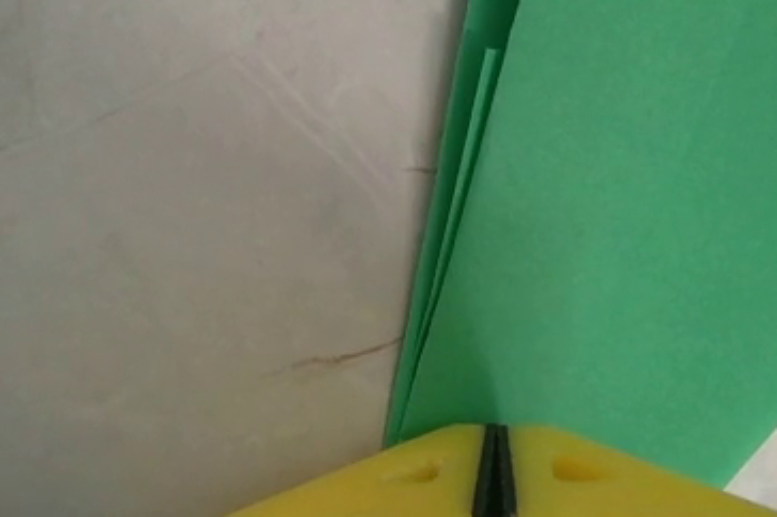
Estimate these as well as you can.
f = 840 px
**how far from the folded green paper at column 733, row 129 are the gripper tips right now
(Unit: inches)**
roughly 2.1 in

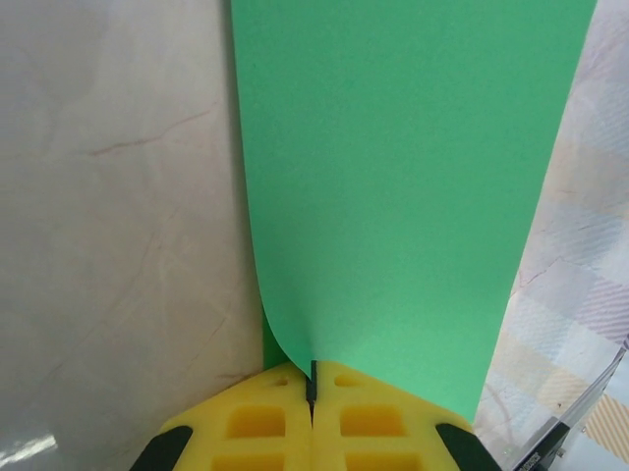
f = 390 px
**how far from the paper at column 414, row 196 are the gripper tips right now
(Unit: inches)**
roughly 2.0 in

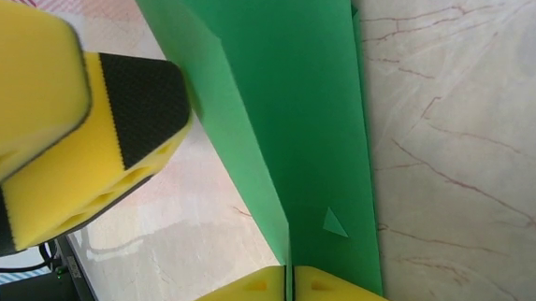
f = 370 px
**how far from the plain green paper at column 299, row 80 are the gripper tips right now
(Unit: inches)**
roughly 2.0 in

